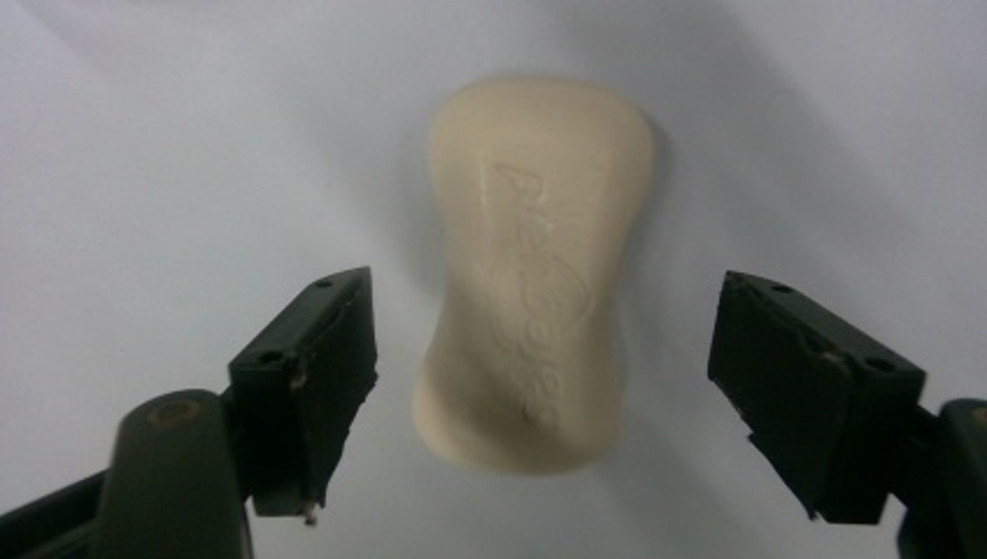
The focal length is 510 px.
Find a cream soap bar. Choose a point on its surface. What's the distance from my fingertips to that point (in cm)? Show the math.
Where the fingertips would meet: pixel (532, 308), depth ≈ 11.2 cm
Cream soap bar: pixel (529, 266), depth ≈ 10.8 cm
Ahead = object depth - fingertip depth = 10.8 - 11.2 = -0.4 cm
Right of the fingertips ≈ -0.1 cm
Down from the fingertips ≈ -0.9 cm
Distance = √(ahead² + right² + down²) = √((-0.4)² + (-0.1)² + (-0.9)²) = 1.0 cm
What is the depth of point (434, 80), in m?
0.133
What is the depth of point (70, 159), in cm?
13.7
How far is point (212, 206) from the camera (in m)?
0.139
